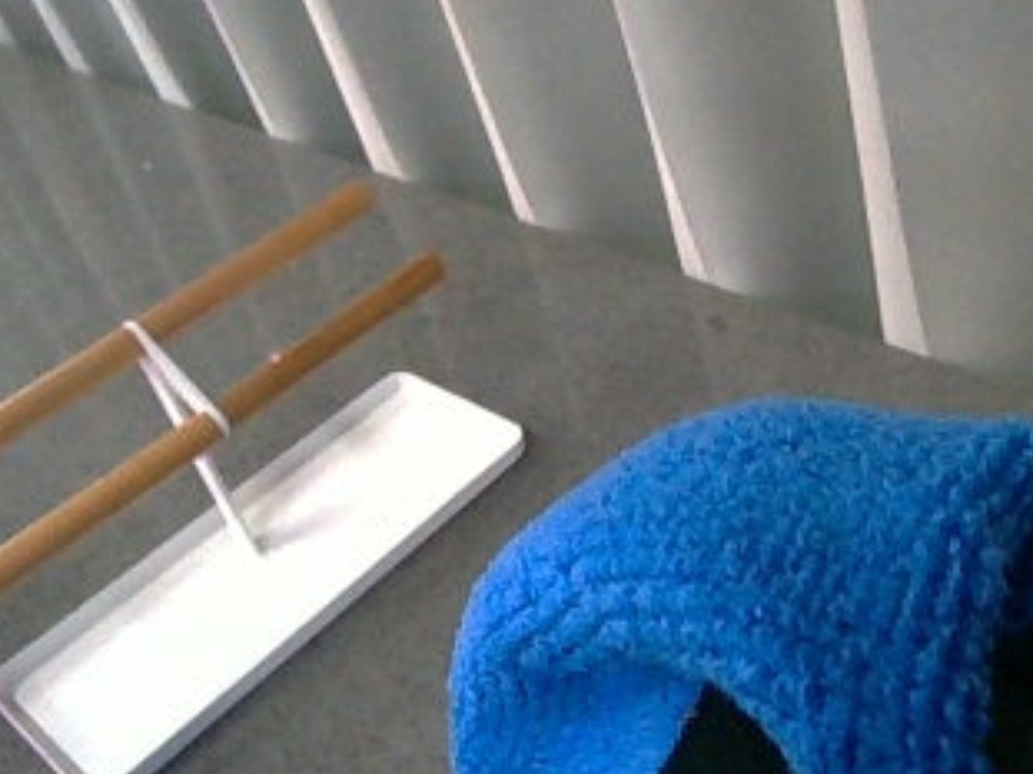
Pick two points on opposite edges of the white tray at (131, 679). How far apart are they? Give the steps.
Actual size ≈ 25.1 cm
Edge pixels: (41, 749), (460, 400)
Size in pixels = √((460 − 41)² + (749 − 400)²) = 545 px
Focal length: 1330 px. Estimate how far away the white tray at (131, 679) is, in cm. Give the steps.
Distance = focal length × actual size ÷ size in pixels = 1330 × 25.1 ÷ 545 = 61.3 cm
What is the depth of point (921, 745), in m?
0.07
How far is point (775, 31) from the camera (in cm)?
66.3
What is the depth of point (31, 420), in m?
0.55
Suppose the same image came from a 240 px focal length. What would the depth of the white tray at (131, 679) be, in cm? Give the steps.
Distance = focal length × actual size ÷ size in pixels = 240 × 25.1 ÷ 545 = 11.1 cm
